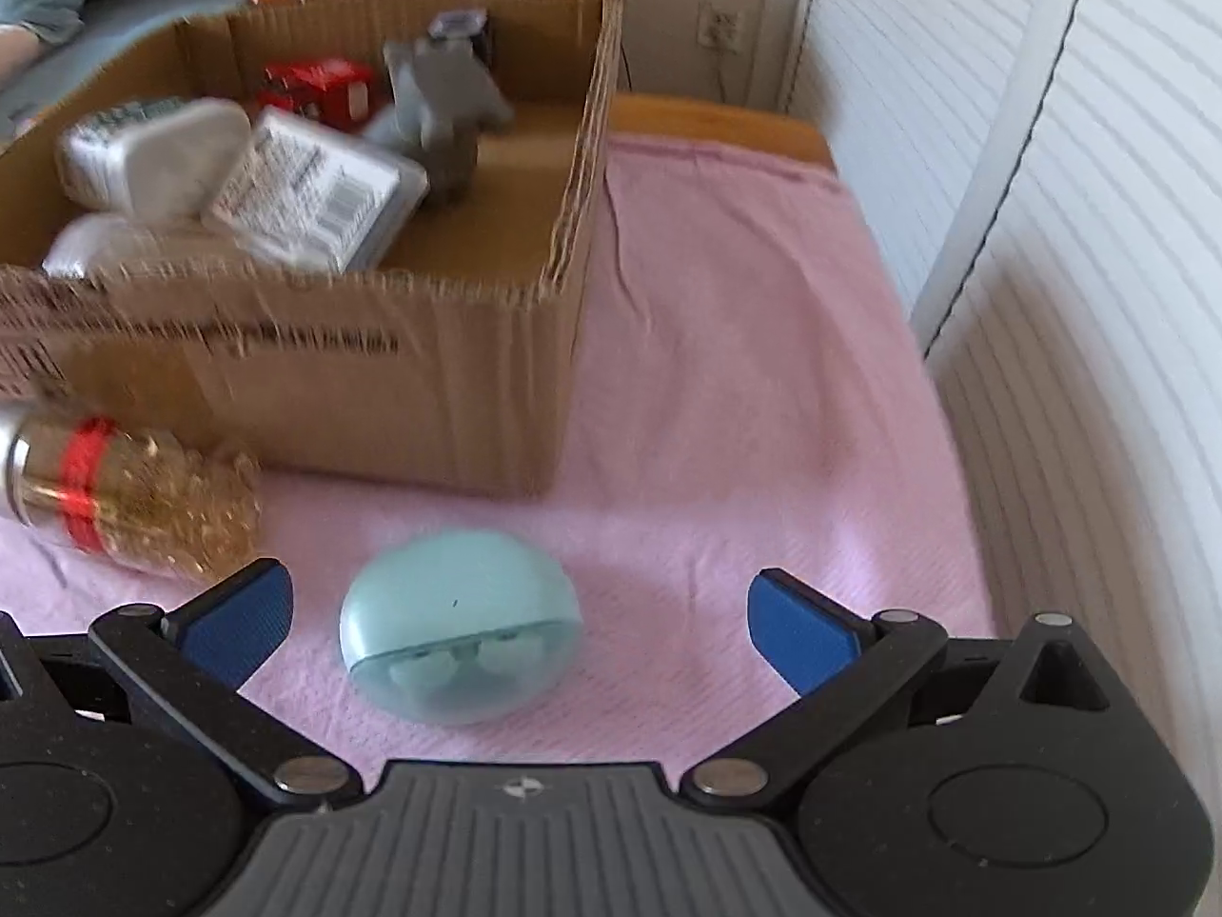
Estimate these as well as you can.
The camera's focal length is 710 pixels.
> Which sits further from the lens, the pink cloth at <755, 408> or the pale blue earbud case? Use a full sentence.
For the pale blue earbud case versus the pink cloth at <755, 408>, the deeper object is the pink cloth.
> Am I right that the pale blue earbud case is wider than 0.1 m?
No
